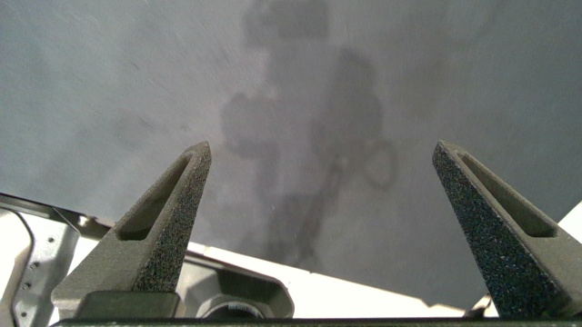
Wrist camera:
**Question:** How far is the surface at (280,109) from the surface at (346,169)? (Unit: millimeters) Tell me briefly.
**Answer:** I'd say 82 millimeters.

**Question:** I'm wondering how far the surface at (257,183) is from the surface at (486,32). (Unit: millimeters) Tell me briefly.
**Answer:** Estimated: 219 millimeters.

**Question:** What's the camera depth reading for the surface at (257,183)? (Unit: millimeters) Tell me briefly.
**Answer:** Maybe 275 millimeters.

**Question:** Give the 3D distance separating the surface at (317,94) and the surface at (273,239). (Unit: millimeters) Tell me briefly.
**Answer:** approx 157 millimeters

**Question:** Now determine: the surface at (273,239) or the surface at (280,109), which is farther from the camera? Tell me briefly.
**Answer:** The surface at (273,239) is deeper.

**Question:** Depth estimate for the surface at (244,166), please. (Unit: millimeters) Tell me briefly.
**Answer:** Depth: 266 millimeters.

